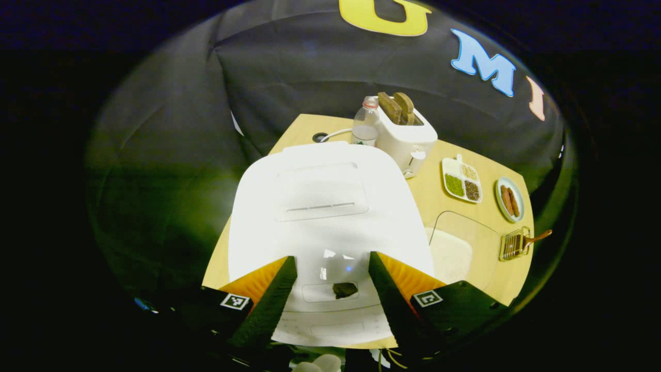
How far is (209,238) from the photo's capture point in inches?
27.58

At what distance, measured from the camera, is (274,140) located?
0.811m

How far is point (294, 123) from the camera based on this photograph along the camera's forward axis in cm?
59.8

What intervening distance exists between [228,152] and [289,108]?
1.240 feet

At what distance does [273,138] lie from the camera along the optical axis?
0.802m

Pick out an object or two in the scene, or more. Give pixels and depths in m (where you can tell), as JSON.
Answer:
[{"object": "clear rice container", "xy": [457, 248]}, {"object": "white rice cooker", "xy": [319, 207]}, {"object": "wire chopstick holder", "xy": [512, 244]}, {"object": "wooden spoon", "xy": [538, 237]}, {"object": "toaster", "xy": [405, 137], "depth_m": 0.317}, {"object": "water bottle", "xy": [365, 125]}]

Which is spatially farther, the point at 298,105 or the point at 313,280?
the point at 298,105

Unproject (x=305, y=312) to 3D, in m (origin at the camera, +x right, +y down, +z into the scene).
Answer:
(-0.027, 0.152, 0.128)

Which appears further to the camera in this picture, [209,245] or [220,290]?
[209,245]

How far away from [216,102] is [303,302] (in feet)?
2.700

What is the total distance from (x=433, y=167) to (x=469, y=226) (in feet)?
0.808

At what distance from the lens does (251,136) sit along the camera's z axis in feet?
2.605

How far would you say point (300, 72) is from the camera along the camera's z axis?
18.42 inches

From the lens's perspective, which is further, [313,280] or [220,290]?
[313,280]

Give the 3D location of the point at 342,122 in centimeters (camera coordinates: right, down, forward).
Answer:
(4.5, -28.3, 58.7)

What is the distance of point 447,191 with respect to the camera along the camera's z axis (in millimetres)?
408

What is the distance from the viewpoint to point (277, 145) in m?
0.529

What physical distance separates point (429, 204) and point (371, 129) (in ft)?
0.906
